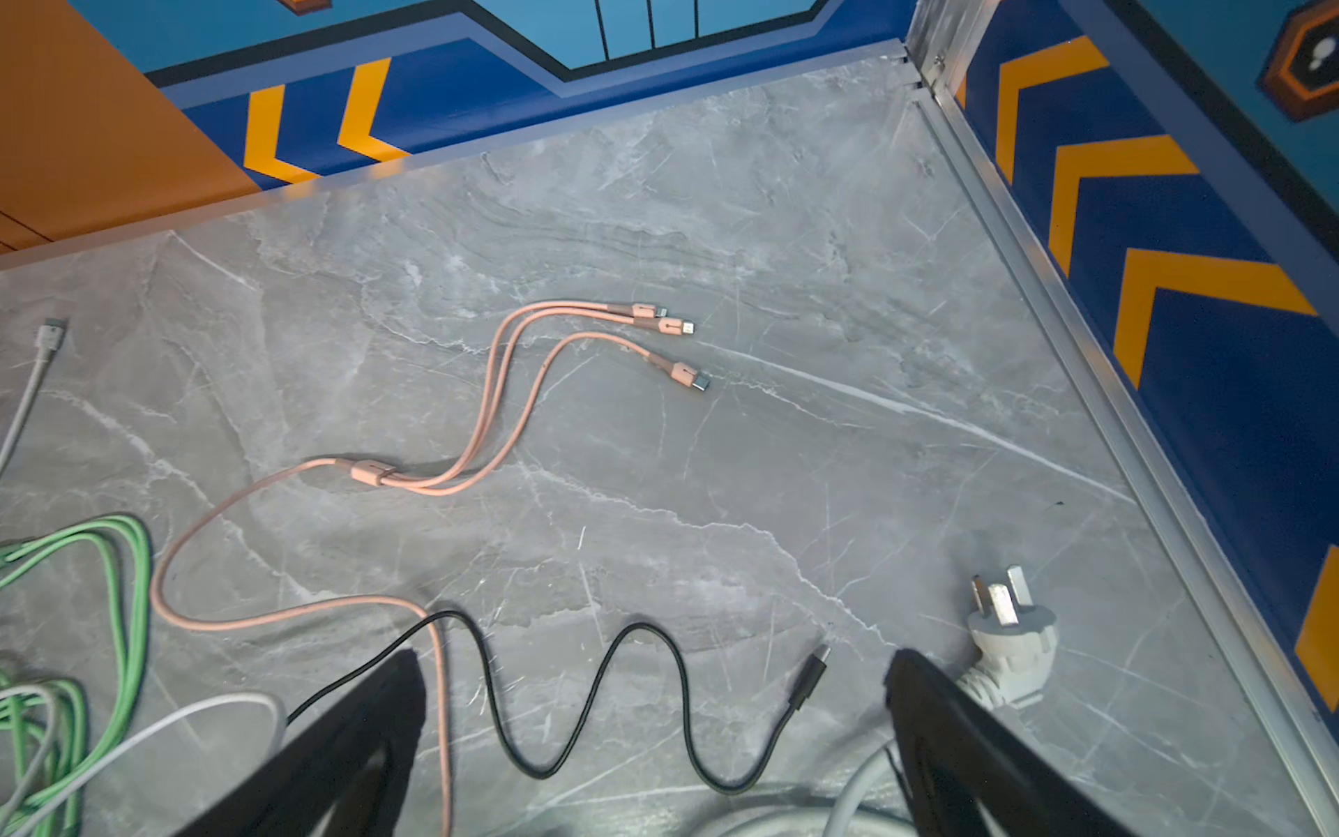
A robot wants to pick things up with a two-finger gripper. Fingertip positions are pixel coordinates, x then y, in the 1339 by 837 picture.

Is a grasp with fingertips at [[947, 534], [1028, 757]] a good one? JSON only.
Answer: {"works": true}

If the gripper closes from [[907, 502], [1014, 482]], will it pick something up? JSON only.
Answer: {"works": false, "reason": "misses"}

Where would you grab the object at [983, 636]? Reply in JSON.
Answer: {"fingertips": [[938, 617], [1061, 649]]}

